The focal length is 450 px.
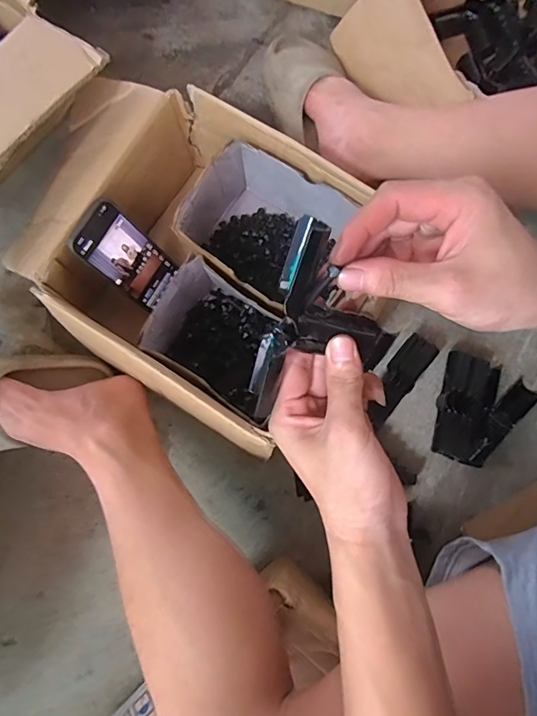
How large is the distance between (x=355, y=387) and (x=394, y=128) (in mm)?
376

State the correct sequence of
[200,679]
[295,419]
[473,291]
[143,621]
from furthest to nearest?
[143,621], [200,679], [295,419], [473,291]

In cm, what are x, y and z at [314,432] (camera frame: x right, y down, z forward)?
(3.0, 4.8, 28.6)

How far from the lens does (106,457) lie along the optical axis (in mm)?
454

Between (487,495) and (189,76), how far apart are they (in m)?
0.731

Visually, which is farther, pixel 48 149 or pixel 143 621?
pixel 48 149

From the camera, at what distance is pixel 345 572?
26.8cm

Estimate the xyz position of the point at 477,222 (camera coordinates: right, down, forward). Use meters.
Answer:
(0.110, -0.071, 0.235)

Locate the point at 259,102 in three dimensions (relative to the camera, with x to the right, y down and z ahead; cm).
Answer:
(-1.3, -38.3, 67.6)

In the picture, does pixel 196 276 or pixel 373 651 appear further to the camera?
pixel 196 276

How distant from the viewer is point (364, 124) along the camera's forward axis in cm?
52.6

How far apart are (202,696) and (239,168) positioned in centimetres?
54.3

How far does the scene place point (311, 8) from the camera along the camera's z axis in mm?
706

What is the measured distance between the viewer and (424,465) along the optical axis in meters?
0.565

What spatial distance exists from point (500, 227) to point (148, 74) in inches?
25.96

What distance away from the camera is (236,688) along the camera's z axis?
33.0cm

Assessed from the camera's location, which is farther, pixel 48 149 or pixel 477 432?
pixel 48 149

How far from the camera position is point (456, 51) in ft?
2.192

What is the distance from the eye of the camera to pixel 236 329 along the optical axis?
573 mm

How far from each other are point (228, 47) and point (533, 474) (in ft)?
2.470

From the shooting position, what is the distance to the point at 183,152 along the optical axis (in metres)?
0.588

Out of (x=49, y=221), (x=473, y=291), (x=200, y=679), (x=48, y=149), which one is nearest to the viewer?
(x=473, y=291)

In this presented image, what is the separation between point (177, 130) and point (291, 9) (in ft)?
1.120
